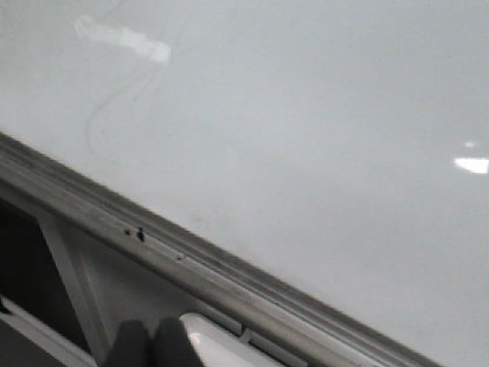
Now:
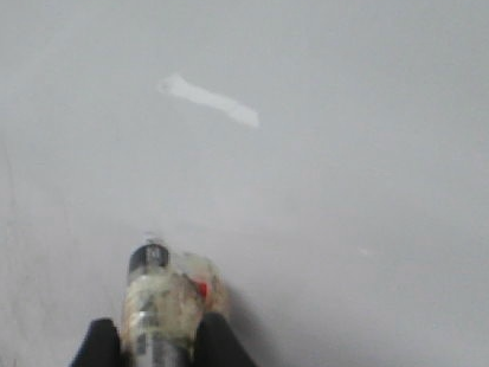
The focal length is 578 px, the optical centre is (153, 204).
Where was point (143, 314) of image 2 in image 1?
moved
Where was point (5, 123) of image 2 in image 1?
out of view
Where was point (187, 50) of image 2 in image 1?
out of view
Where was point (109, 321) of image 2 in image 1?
on the gripper
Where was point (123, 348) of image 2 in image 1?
on the gripper
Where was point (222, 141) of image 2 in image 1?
out of view
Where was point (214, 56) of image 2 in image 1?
out of view
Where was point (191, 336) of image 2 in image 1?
on the gripper
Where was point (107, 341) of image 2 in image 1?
on the gripper
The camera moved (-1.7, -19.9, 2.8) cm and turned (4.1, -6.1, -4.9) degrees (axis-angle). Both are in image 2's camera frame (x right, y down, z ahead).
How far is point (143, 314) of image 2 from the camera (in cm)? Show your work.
Match in image 1: it moved, so can't triangulate
Estimated depth ≈ 11.1 cm
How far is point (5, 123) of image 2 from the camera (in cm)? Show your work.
Match in image 1: out of view, so can't triangulate
Estimated depth ≈ 25.9 cm
